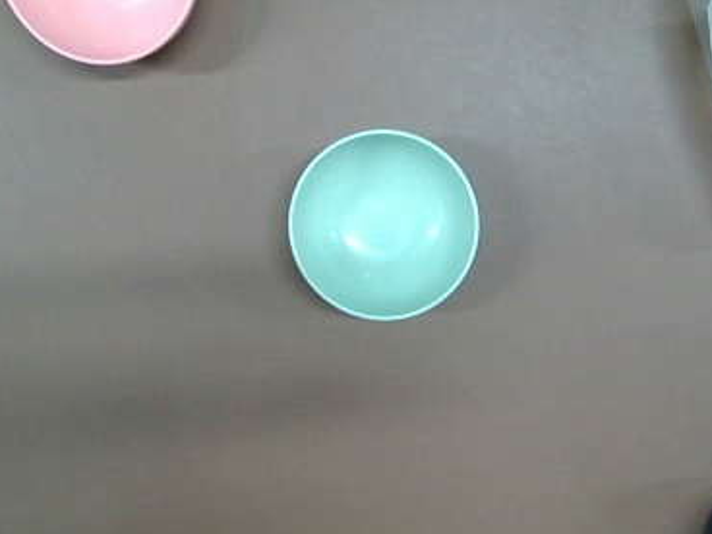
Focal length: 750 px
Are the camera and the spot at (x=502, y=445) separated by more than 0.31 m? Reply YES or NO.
YES
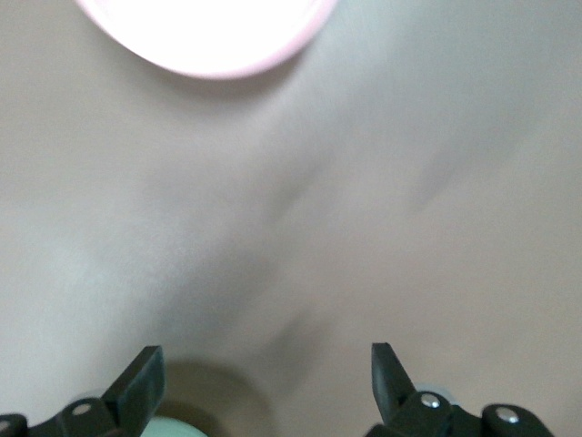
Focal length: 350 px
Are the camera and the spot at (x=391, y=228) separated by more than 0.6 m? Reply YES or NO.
NO
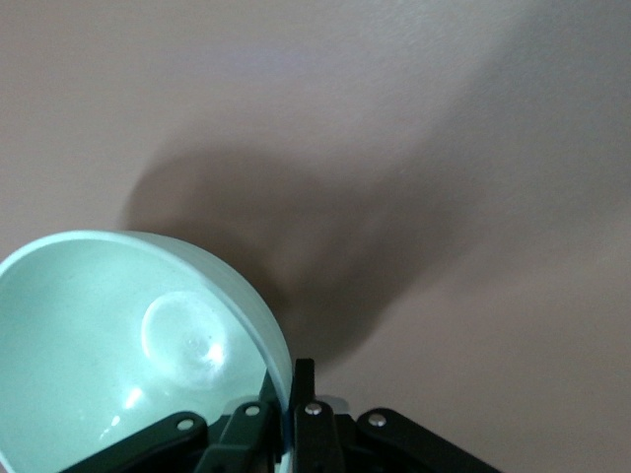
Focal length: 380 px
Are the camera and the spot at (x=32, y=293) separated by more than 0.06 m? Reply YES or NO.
YES
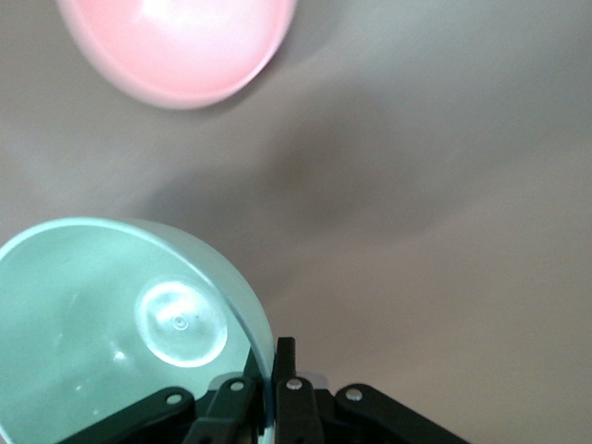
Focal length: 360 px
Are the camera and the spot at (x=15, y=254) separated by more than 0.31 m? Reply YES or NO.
NO
